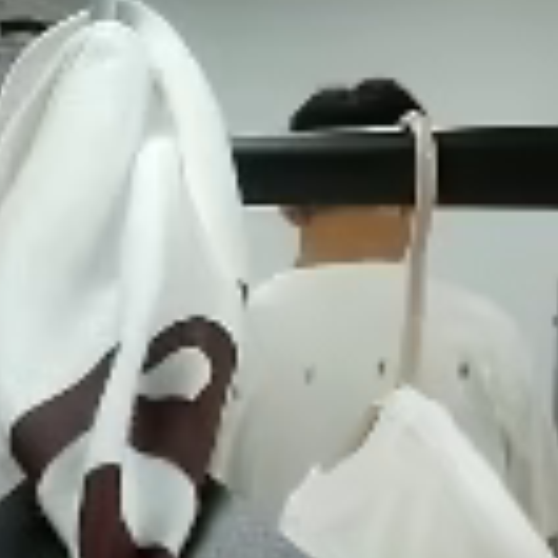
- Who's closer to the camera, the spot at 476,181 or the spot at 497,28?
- The spot at 476,181.
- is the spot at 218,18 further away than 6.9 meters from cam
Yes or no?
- No.
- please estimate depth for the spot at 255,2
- 5.21 meters.
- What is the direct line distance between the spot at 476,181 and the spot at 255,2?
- 4.91 meters.
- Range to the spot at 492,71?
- 4.96 meters.
